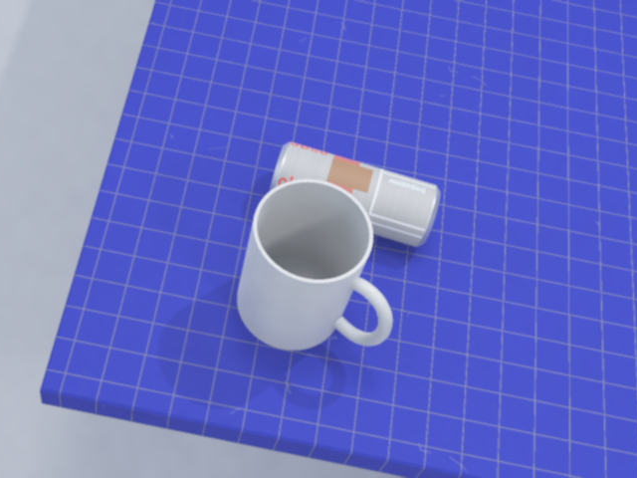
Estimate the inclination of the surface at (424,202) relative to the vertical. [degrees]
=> 77 degrees
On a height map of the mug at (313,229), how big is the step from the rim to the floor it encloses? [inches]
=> 4.3 inches
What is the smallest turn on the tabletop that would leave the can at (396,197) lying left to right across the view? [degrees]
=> 14 degrees
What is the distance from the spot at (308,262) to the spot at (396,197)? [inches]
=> 3.5 inches
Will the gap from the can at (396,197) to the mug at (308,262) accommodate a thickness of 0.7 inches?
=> Yes
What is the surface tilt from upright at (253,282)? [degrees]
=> 0 degrees
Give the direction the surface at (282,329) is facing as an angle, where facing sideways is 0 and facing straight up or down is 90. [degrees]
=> 0 degrees
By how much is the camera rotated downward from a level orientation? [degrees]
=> 57 degrees
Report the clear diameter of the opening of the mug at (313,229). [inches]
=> 3.2 inches
